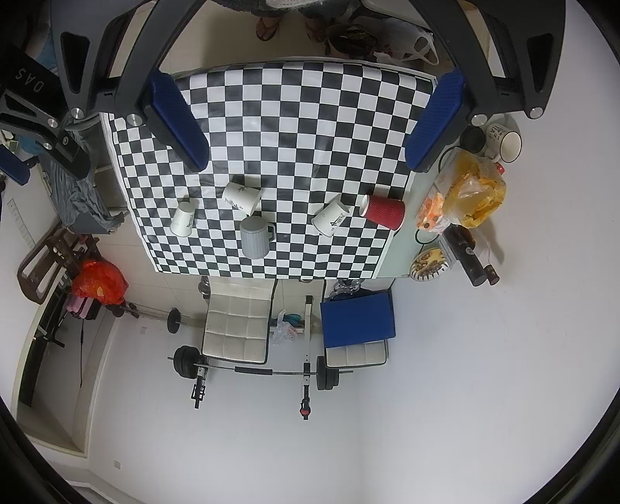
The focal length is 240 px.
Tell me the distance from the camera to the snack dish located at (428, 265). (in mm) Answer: 833 millimetres
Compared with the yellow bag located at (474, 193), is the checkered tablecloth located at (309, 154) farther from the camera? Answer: yes
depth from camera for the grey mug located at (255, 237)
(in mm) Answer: 649 millimetres
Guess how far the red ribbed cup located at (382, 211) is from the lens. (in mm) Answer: 607 millimetres
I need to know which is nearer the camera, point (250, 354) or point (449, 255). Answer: point (449, 255)
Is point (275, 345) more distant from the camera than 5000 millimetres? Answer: no
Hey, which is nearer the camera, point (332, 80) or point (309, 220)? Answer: point (332, 80)
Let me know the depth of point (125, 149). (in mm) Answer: 513 millimetres
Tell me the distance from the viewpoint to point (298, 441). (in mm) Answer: 1584 millimetres
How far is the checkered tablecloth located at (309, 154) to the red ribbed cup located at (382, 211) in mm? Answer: 243 millimetres
